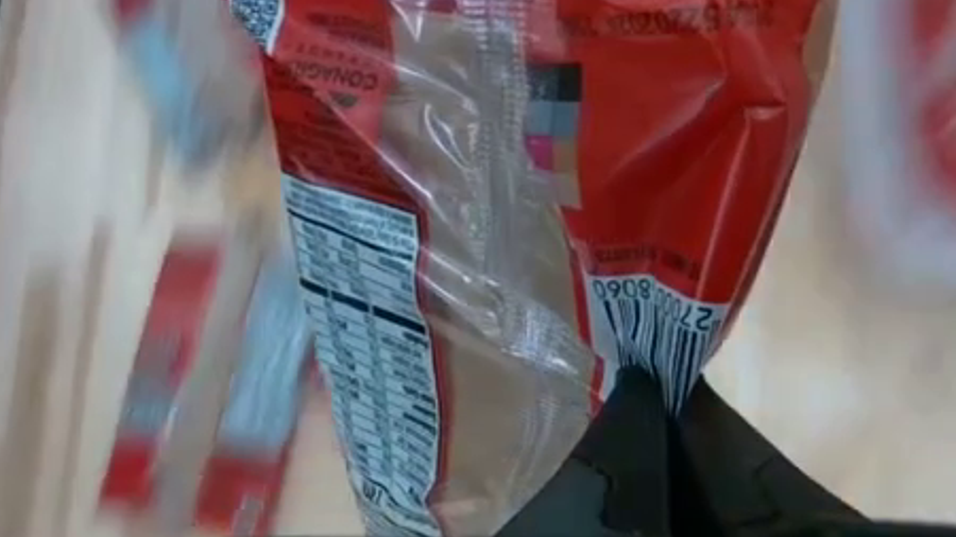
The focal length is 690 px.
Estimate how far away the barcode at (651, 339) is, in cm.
11.2
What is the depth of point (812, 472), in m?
0.334
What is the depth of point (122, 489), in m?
0.389
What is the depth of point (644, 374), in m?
0.102
